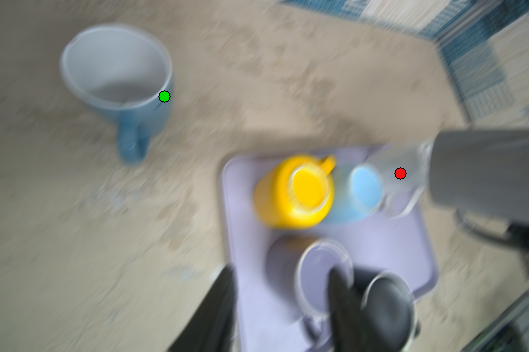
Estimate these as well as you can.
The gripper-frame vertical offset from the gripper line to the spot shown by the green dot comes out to 4.5 centimetres up.
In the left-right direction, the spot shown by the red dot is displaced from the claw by 18.2 centimetres right.
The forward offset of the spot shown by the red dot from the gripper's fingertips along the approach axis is 22.7 centimetres.
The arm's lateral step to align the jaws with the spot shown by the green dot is 12.2 centimetres left.
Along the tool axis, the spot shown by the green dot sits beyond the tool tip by 15.7 centimetres.
